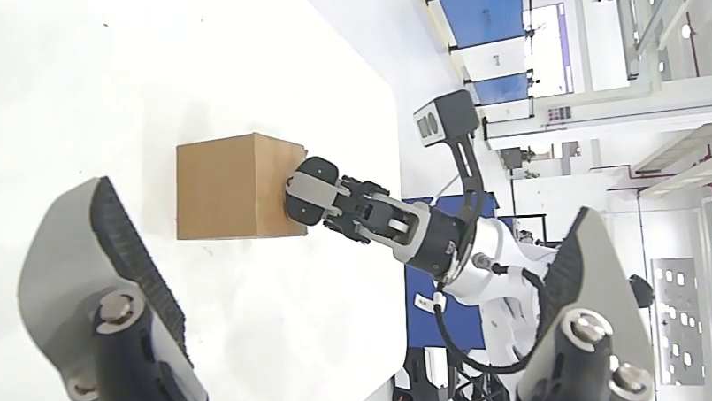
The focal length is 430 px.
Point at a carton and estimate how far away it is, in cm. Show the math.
Position in the image: (227, 189)
Opposite edges: (176, 187), (284, 185)
Span in the image = √((284 − 176)² + (187 − 185)²) = 108 px
True span ≈ 9.0 cm
Distance = focal length × true span ÷ span in the image = 430 × 9.0 ÷ 108 = 35.8 cm
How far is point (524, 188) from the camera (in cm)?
641.0
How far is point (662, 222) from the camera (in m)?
5.950
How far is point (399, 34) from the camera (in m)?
3.521
